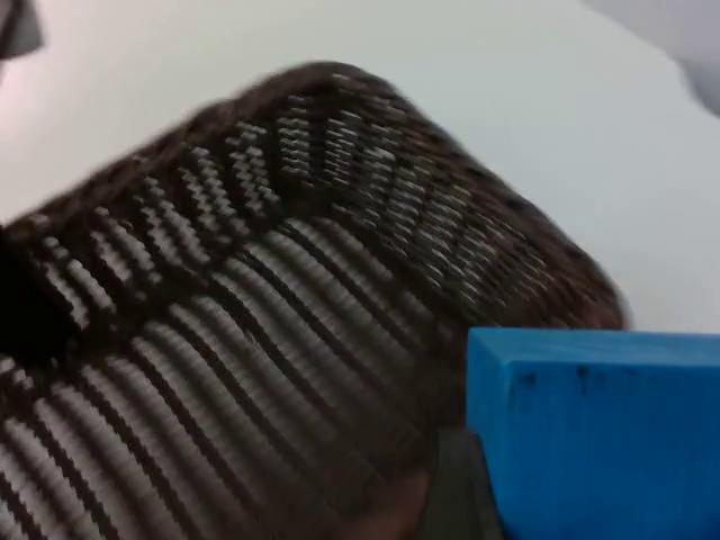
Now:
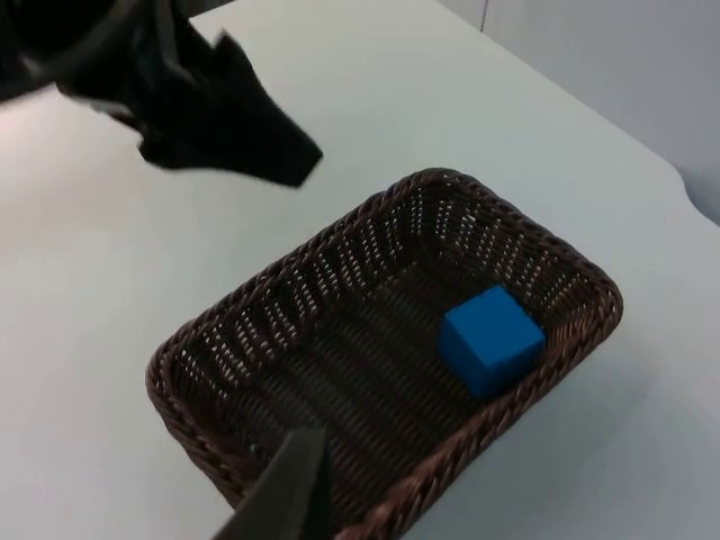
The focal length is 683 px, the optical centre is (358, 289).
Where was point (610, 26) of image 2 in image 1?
out of view
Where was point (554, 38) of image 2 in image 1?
out of view
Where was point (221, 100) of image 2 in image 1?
moved
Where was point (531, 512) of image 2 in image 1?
hidden
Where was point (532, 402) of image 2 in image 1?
hidden
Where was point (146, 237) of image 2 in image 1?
hidden
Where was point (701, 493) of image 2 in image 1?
out of view
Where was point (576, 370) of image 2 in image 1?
hidden
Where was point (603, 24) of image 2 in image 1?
out of view
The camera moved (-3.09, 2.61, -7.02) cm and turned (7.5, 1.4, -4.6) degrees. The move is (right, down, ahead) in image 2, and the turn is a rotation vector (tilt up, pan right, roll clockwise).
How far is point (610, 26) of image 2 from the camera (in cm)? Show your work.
In image 1: out of view, so can't triangulate
Estimated depth ≈ 62.8 cm
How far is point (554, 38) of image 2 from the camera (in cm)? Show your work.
In image 1: out of view, so can't triangulate
Estimated depth ≈ 68.9 cm
